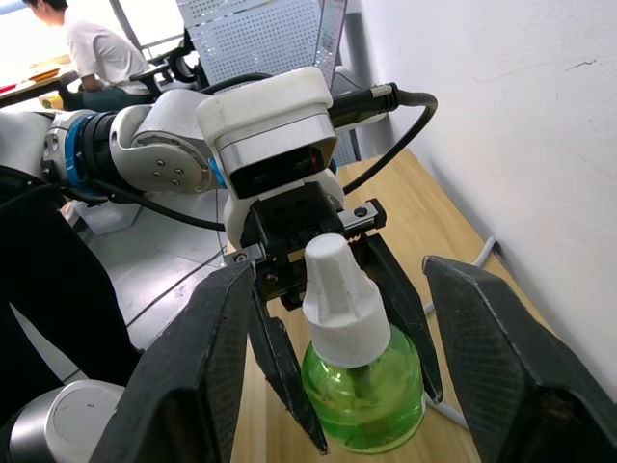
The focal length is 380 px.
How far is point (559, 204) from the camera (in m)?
0.299
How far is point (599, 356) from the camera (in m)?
0.278
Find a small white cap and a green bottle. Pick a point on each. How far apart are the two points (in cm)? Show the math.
Small white cap: pixel (345, 317), depth ~ 11.7 cm
Green bottle: pixel (361, 366), depth ~ 12.3 cm
Gap in the image plane ~ 1.8 cm
Depth gap = 12.3 - 11.7 = 0.6 cm
Straight-line distance = sqrt(gap in the image plane**2 + depth gap**2) = sqrt(1.8**2 + 0.6**2) = 1.9 cm
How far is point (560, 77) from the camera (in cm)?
26.1
